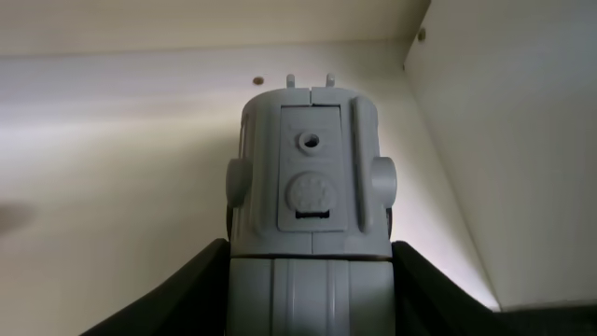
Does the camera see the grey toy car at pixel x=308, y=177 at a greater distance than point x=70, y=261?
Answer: no
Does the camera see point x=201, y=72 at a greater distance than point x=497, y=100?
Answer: yes
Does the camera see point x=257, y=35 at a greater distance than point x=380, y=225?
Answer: yes
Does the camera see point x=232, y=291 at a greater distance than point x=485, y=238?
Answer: no
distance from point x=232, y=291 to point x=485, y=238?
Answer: about 5.6 inches
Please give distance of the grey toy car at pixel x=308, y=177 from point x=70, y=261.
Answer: about 5.4 inches
